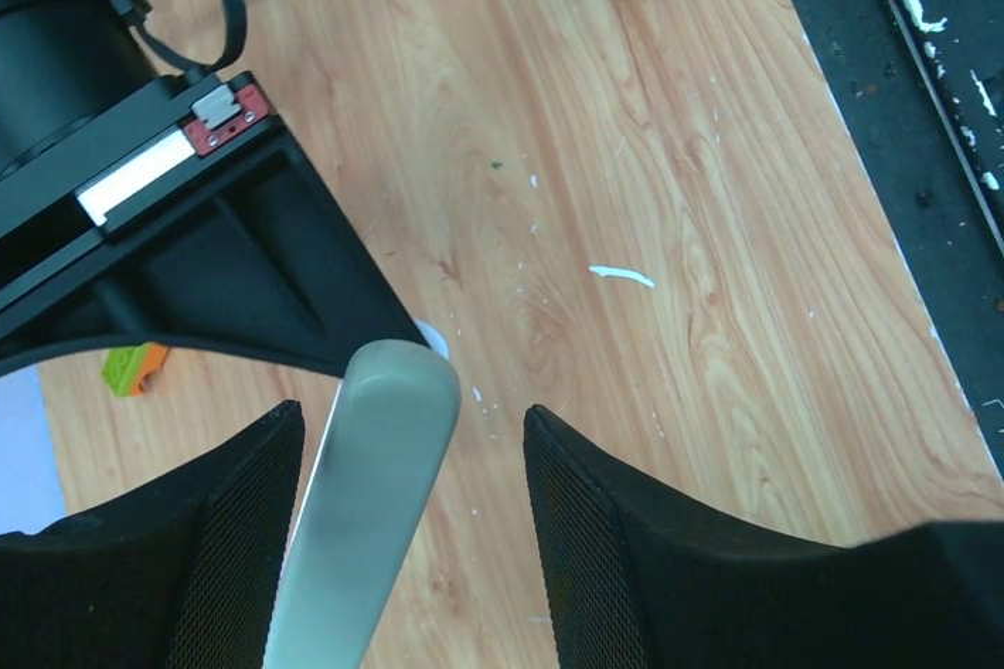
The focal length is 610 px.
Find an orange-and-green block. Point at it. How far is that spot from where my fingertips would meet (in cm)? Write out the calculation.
Where the fingertips would meet: pixel (411, 411), depth ~ 14.9 cm
Orange-and-green block: pixel (135, 363), depth ~ 49.9 cm
Forward = object depth - fingertip depth = 49.9 - 14.9 = 35.0 cm
Right of the fingertips ~ -22.8 cm
Down from the fingertips ~ 0.5 cm
Distance = sqrt(forward**2 + right**2 + down**2) = sqrt(35.0**2 + (-22.8)**2 + 0.5**2) = 41.8 cm
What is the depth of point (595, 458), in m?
0.106
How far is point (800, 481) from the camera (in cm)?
27.4
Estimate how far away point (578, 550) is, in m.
0.097
